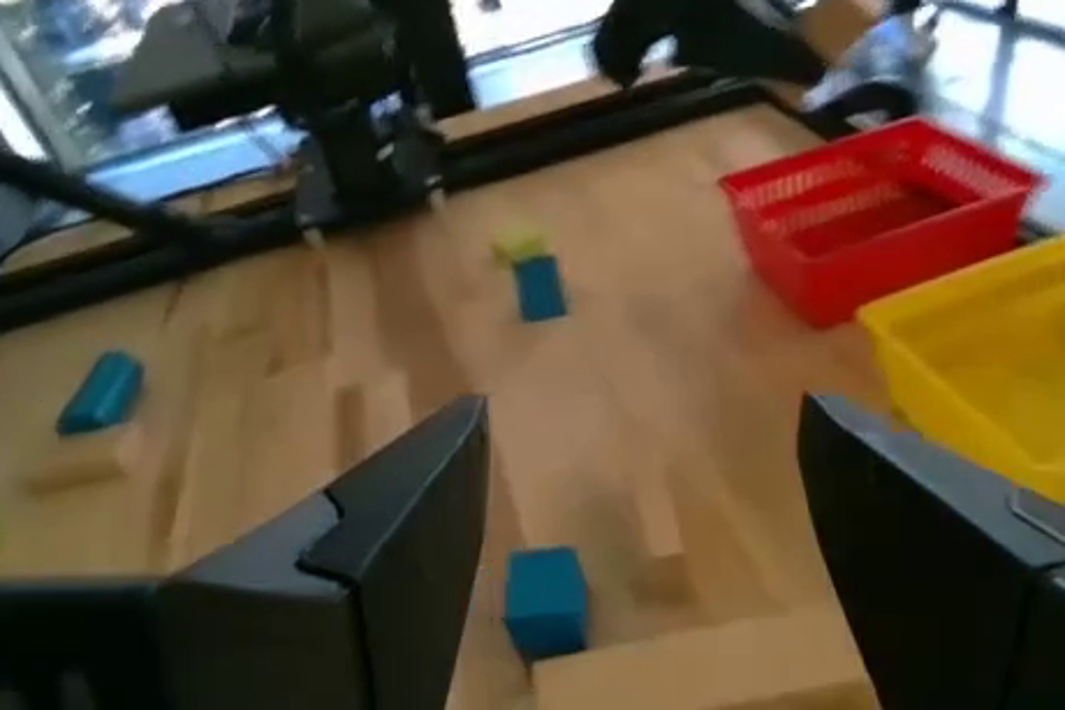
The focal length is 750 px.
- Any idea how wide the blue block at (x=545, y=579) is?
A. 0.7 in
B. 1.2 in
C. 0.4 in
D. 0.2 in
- B
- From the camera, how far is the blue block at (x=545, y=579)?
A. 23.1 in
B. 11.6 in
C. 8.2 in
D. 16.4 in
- B
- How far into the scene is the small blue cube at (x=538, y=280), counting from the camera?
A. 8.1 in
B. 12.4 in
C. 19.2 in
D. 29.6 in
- C
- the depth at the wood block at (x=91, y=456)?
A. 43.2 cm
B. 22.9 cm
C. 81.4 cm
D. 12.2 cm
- A
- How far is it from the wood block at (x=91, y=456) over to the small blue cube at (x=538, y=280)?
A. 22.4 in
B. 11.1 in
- B
